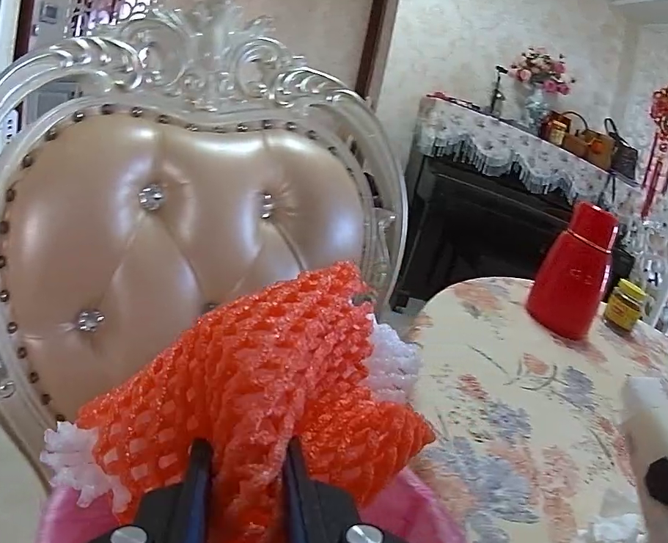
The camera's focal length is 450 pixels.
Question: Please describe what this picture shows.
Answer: A gripper is at an orange foam mesh net in front of an ornate tufted chair, beside a round table with a floral covering that holds a red flask and a jar with a yellow lid.

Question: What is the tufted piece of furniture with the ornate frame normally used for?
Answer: Sitting

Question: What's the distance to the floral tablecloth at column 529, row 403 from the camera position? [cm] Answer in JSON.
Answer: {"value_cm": 49.3}

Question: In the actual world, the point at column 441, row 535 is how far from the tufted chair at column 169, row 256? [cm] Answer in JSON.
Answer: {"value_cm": 32.9}

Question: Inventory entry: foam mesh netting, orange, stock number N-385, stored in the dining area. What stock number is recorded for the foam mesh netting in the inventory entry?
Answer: N-385

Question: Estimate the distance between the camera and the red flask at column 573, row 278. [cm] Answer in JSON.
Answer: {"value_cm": 72.1}

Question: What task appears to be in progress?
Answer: Handling orange foam netting with a gripper

